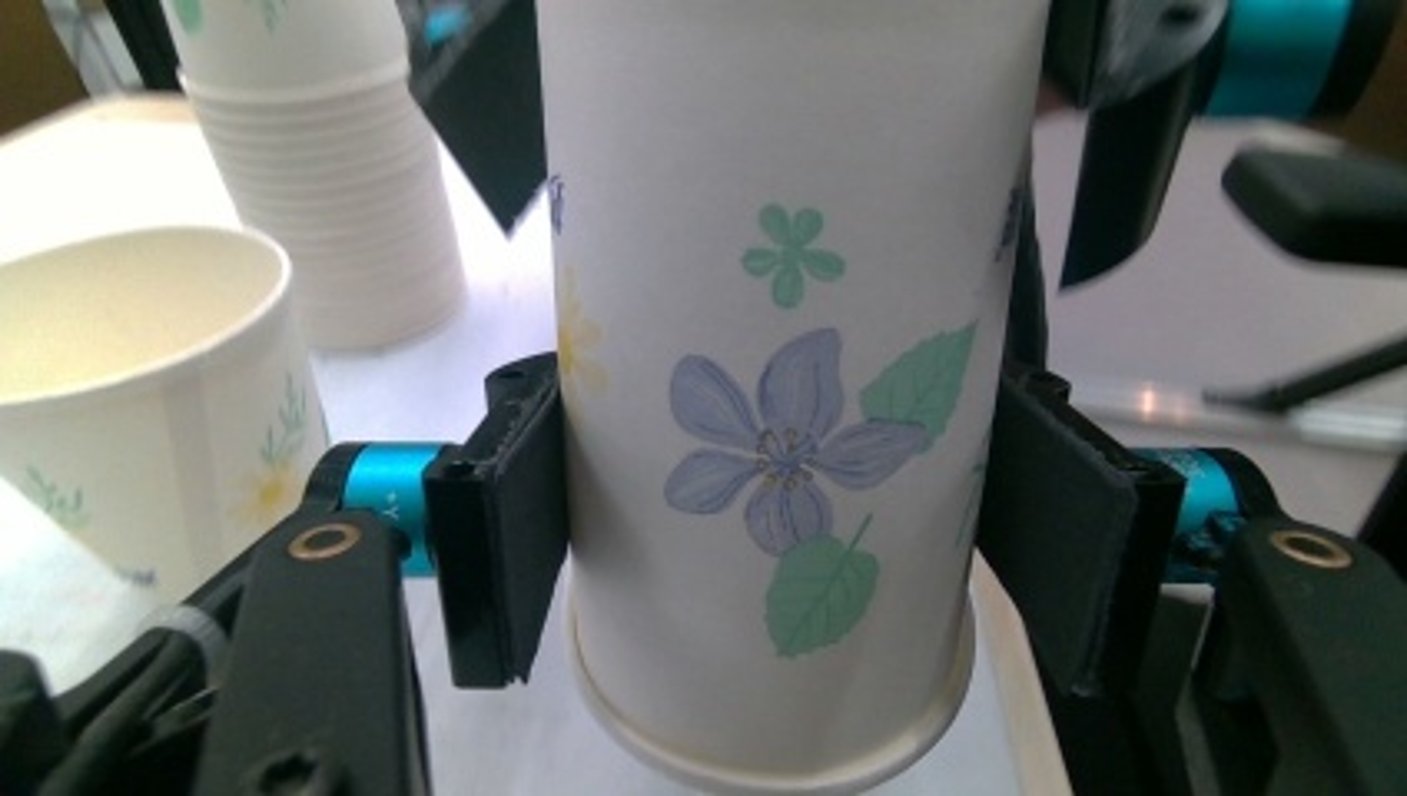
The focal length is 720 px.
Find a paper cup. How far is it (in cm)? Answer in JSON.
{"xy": [788, 137], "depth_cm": 6.0}
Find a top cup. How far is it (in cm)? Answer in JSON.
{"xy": [260, 44], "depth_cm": 20.6}
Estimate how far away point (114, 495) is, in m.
0.148
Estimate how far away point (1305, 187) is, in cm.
29.4
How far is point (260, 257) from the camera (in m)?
0.173
